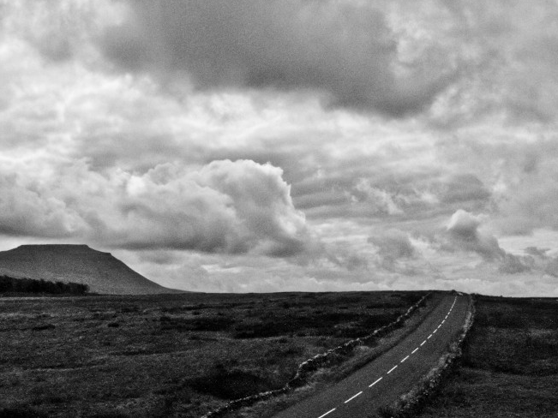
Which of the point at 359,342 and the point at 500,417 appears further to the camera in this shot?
the point at 359,342

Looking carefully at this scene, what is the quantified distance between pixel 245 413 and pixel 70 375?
21979 millimetres

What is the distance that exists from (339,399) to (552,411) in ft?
45.8

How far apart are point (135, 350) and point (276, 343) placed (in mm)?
16454

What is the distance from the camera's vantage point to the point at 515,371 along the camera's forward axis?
5985cm

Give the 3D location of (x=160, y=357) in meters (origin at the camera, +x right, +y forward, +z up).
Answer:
(-12.19, 62.66, -15.36)

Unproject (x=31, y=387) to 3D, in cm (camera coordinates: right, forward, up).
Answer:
(-1974, 4737, -1434)

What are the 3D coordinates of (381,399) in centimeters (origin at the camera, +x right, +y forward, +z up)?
(656, 4204, -1264)

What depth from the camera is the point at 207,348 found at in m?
70.5

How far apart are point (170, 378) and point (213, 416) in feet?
55.4

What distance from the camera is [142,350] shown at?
69682 millimetres

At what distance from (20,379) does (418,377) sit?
108 ft

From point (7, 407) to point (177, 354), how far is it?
2627 centimetres

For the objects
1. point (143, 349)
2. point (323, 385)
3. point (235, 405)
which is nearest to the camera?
point (235, 405)

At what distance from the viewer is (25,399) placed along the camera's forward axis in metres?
42.9

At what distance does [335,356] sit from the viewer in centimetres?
5766

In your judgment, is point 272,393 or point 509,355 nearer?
point 272,393

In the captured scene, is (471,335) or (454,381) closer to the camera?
(454,381)

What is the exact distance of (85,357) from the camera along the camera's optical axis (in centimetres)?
6369

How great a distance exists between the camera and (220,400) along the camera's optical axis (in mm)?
44882

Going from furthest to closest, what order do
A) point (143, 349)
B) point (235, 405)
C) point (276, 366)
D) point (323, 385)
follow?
point (143, 349) > point (276, 366) > point (323, 385) > point (235, 405)

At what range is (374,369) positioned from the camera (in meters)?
53.8

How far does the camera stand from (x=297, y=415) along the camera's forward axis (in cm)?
3812
